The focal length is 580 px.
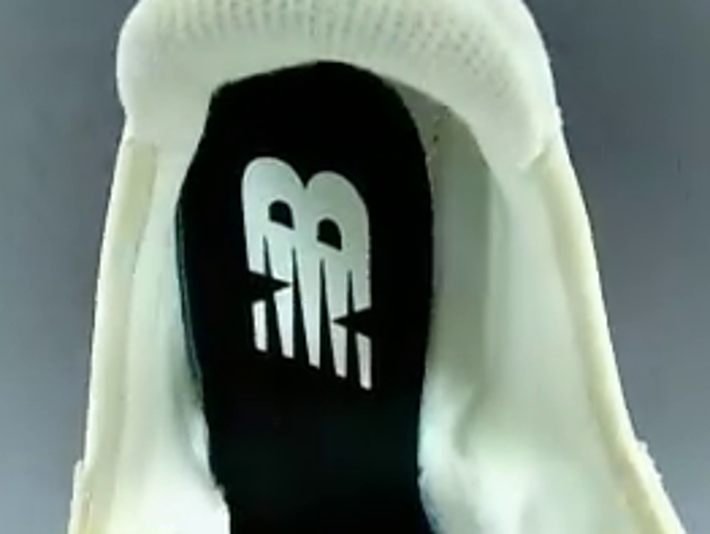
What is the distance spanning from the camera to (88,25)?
160mm

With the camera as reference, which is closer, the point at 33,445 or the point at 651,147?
the point at 651,147

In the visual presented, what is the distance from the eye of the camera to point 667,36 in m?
0.156

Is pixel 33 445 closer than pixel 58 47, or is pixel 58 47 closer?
pixel 58 47

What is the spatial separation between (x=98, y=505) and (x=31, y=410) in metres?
0.120

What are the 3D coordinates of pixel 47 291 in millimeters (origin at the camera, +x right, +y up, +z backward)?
(-105, -6, -176)

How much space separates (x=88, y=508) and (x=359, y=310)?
3.14 inches

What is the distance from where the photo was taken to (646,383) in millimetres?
178

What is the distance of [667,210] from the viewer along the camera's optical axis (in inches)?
6.58

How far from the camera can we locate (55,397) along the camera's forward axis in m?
0.183

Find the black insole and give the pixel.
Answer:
(321, 380)

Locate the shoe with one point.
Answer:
[350,215]

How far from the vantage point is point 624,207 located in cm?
16.7

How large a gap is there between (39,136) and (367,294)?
0.400 ft

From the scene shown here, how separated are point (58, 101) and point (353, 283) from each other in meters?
0.116

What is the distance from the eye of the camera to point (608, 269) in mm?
171

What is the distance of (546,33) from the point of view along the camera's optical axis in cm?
15.8

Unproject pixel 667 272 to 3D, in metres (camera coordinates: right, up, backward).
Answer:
(0.104, 0.000, -0.171)
